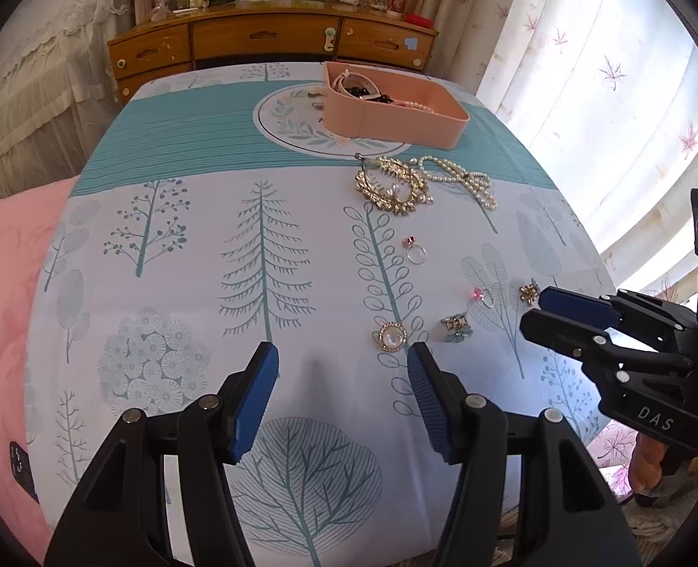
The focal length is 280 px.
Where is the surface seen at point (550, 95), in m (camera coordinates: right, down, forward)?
(0.429, -0.387, 0.368)

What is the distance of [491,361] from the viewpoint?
0.180 metres

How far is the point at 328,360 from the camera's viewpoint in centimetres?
16.4

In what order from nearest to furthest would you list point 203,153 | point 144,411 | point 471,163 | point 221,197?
point 144,411 → point 221,197 → point 203,153 → point 471,163

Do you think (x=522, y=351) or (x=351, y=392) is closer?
(x=351, y=392)

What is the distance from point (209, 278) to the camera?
6.83 inches

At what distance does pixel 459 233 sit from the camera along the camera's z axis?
0.760 ft

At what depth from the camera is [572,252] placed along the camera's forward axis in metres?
0.260

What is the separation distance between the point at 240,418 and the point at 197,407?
15 mm

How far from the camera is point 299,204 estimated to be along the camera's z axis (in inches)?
8.50

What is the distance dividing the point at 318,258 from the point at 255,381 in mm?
118

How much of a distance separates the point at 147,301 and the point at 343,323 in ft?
0.449

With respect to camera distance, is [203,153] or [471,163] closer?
[203,153]

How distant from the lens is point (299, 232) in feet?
0.667

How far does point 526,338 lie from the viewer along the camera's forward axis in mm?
130

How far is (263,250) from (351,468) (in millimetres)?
154

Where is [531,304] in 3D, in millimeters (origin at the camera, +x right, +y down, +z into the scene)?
(162, 20, 210)

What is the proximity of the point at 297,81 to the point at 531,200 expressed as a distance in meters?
0.375

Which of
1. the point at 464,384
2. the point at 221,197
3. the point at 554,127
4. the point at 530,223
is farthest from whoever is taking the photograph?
the point at 554,127

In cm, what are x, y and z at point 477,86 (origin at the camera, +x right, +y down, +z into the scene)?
(40.4, -60.5, 63.9)

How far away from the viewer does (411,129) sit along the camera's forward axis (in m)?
0.270

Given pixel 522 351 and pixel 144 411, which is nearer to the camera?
pixel 144 411

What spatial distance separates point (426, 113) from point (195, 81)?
1.218 feet
